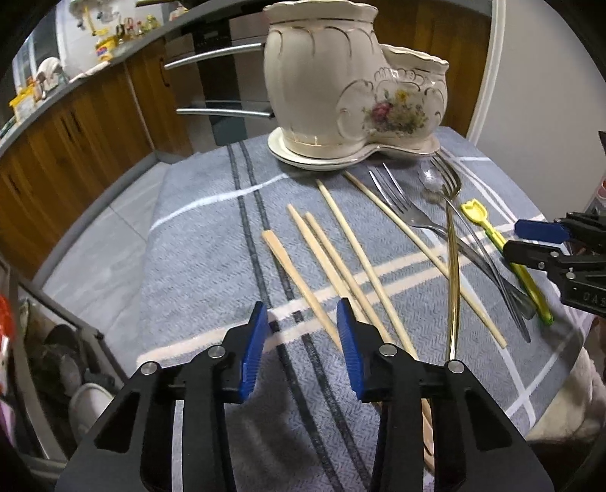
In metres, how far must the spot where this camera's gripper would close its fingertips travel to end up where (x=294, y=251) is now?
0.041

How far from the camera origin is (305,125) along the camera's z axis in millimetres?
161

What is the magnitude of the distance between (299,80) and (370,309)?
0.500 feet

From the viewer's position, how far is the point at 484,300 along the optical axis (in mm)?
124

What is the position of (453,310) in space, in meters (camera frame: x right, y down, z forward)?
(0.093, 0.038, 0.120)

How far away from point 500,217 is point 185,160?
35.0cm

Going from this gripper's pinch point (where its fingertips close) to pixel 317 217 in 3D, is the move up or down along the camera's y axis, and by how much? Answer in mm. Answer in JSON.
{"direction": "up", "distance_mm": 59}

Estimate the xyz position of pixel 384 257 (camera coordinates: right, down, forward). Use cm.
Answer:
(5.4, 0.5, 15.0)

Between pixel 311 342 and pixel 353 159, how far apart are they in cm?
14.4

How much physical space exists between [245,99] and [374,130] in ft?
1.984

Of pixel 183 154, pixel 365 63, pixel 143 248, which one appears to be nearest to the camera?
pixel 365 63

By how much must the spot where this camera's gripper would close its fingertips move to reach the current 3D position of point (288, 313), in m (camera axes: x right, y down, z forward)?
(-0.008, 0.001, -0.002)

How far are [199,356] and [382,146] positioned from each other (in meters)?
0.214

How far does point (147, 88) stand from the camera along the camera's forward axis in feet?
2.428

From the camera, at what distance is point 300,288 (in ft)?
0.452

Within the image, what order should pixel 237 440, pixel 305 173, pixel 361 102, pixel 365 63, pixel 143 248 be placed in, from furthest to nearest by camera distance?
pixel 143 248 → pixel 305 173 → pixel 361 102 → pixel 365 63 → pixel 237 440

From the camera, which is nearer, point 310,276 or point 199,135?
point 310,276

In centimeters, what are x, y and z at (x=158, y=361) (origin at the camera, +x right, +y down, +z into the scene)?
(-8.6, 6.6, 10.7)

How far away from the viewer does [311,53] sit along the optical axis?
109 mm

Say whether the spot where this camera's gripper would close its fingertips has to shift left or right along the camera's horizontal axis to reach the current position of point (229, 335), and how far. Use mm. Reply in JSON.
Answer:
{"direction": "left", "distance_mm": 30}

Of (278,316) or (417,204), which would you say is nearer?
(278,316)

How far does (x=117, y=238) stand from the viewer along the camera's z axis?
851 millimetres

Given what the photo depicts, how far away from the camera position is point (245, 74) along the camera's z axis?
52.2 cm

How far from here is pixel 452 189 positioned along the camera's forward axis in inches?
6.60

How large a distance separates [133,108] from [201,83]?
666 millimetres

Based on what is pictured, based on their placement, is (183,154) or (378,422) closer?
(378,422)

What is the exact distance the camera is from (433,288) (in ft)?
0.438
